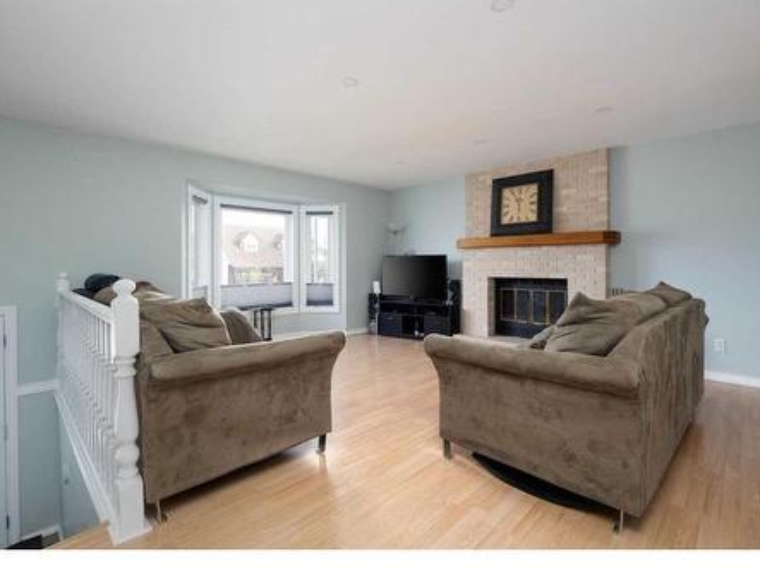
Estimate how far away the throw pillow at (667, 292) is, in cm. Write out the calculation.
Edge pixels: (647, 289), (692, 297)
Physical size ≈ 31.2 cm
Size in pixels = √((692 − 647)² + (297 − 289)²) = 46 px
Focal length ≈ 380 px
Depth = focal length × physical size ÷ size in pixels = 380 × 31.2 ÷ 46 = 257.7 cm
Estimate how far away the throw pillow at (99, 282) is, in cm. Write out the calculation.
Edge pixels: (84, 289), (116, 274)
Physical size ≈ 29.4 cm
Size in pixels = √((116 − 84)² + (289 − 274)²) = 35 px
Depth = focal length × physical size ÷ size in pixels = 380 × 29.4 ÷ 35 = 319.2 cm
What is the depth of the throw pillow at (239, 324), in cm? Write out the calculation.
Edge pixels: (233, 308), (248, 343)
Physical size ≈ 23.7 cm
Size in pixels = √((248 − 233)² + (343 − 308)²) = 38 px
Depth = focal length × physical size ÷ size in pixels = 380 × 23.7 ÷ 38 = 237.0 cm
